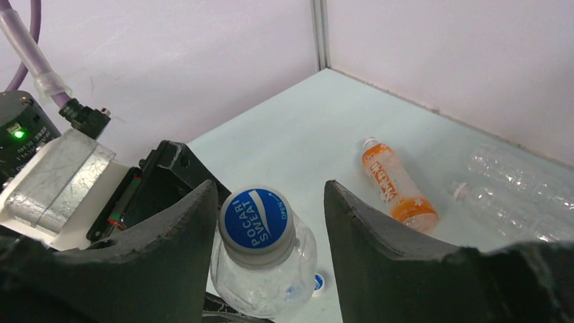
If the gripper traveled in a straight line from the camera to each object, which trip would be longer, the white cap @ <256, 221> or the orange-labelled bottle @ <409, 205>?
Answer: the orange-labelled bottle
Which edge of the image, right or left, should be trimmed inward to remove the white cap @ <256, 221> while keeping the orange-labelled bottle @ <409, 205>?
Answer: left
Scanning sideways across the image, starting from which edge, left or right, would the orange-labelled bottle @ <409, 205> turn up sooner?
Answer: right
